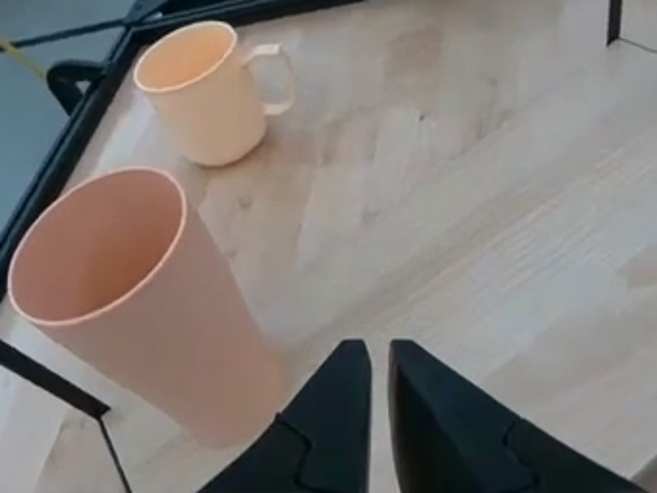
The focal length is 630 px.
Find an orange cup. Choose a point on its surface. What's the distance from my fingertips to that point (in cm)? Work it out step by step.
Where the fingertips would meet: pixel (380, 372), depth ≈ 11.0 cm
Orange cup: pixel (134, 306), depth ≈ 22.1 cm
Ahead = object depth - fingertip depth = 22.1 - 11.0 = 11.1 cm
Right of the fingertips ≈ -7.6 cm
Down from the fingertips ≈ -0.4 cm
Distance = √(ahead² + right² + down²) = √(11.1² + (-7.6)² + (-0.4)²) = 13.5 cm
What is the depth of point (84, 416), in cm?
40.7
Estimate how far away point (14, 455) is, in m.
0.403
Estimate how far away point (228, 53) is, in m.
0.462
